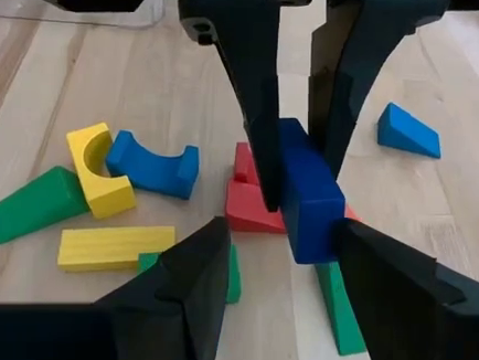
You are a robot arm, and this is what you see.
If you cropped rows off the bottom of the photo one at a time, which of the small blue wedge at (408,130) or the flat yellow bar would disappear first?
The flat yellow bar.

If I drag the small blue wedge at (408,130) straight away from the green wedge at (36,204), which way does it move in the image, right or left?
Right.

In 'from the camera, the flat yellow bar is on the ___ of the green wedge at (36,204)', which option is correct, right or left?
Right.

